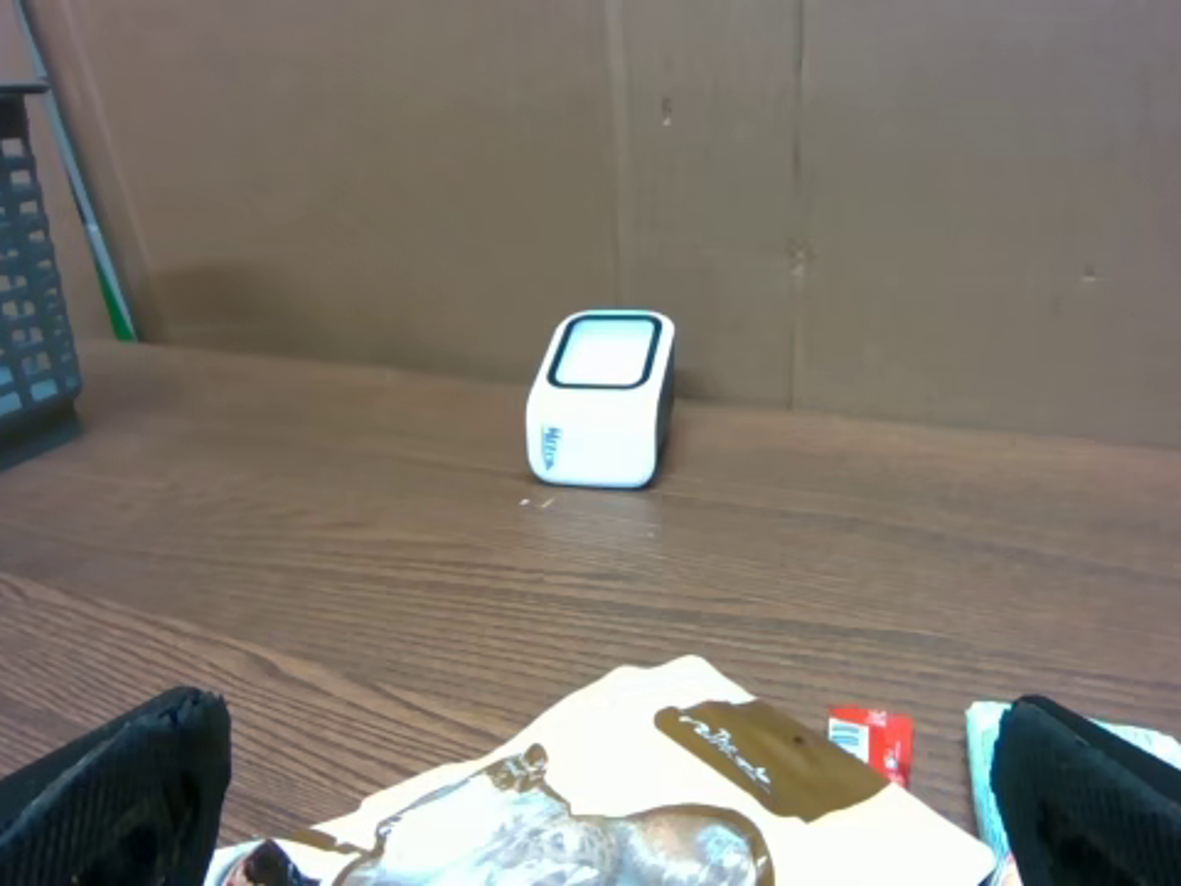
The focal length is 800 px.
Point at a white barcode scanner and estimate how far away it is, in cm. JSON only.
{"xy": [604, 397], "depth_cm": 53.1}
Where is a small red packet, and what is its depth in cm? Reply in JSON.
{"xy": [874, 737], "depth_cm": 32.4}
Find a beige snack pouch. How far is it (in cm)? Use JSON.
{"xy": [682, 776], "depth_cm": 28.5}
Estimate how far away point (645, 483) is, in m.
0.546
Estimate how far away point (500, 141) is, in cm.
66.9
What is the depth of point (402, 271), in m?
0.775
